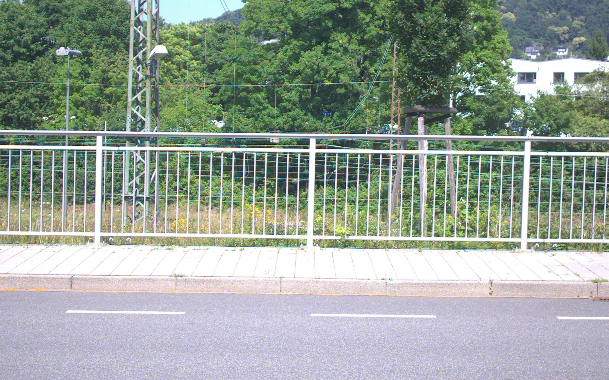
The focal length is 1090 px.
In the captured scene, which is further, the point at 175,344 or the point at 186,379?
the point at 175,344

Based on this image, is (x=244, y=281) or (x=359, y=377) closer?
(x=359, y=377)

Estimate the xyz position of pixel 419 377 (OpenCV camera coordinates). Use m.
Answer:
(0.68, 1.11, 6.32)

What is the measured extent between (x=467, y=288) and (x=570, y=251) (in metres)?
2.25

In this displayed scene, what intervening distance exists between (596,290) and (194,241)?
4528mm

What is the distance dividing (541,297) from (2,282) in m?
4.99

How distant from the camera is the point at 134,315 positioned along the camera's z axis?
842 cm

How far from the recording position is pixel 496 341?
7526mm

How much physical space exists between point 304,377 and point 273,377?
186 millimetres

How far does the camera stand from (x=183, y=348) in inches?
278

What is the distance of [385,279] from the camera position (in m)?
10.3

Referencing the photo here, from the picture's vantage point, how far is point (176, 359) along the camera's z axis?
6.70 m

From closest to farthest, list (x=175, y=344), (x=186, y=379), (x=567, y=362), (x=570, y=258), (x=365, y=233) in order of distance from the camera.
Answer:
(x=186, y=379) < (x=567, y=362) < (x=175, y=344) < (x=570, y=258) < (x=365, y=233)

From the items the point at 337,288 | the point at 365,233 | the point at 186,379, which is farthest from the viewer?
the point at 365,233

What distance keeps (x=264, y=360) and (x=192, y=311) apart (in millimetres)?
1913

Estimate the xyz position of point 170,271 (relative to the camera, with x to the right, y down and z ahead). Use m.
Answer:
(-1.26, 0.82, 10.41)

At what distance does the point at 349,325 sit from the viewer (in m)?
8.21

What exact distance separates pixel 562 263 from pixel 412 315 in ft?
10.2

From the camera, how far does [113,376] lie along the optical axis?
6.19 meters

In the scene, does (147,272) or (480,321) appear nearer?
(480,321)

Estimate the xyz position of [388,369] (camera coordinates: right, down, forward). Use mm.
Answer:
(510, 1087, 6476)

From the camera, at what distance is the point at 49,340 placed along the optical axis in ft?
24.0

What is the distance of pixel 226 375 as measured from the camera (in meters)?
6.28
